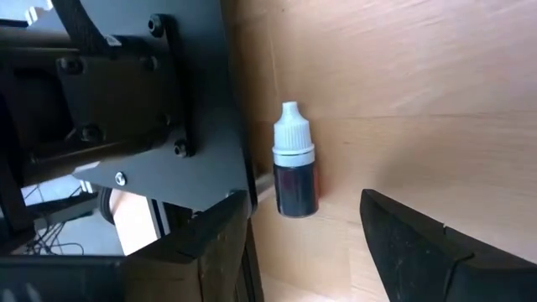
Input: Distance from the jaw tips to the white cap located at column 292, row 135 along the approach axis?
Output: 1.2 cm
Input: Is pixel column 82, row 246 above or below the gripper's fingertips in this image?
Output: below
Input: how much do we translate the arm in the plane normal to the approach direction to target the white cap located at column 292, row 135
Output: 0.1 cm left / 2.4 cm up
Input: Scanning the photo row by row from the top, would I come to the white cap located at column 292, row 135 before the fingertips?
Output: yes
